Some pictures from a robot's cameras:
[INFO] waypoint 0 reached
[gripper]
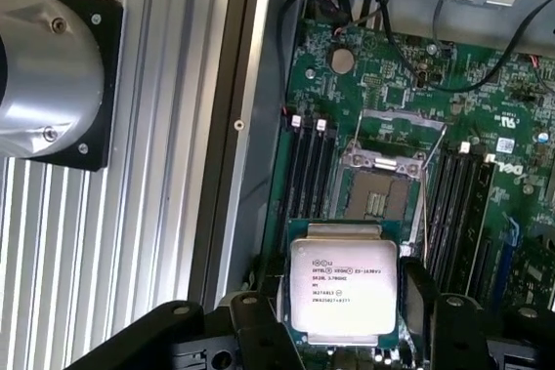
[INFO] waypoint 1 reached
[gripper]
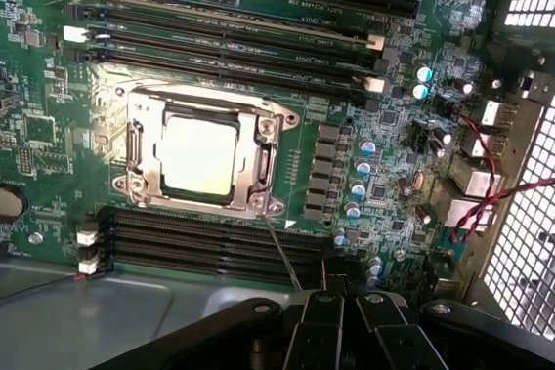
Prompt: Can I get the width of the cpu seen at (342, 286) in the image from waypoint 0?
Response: About 3.9 cm, judging by the image.

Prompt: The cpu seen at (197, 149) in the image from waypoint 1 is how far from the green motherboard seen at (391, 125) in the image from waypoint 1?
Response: Around 10.9 cm.

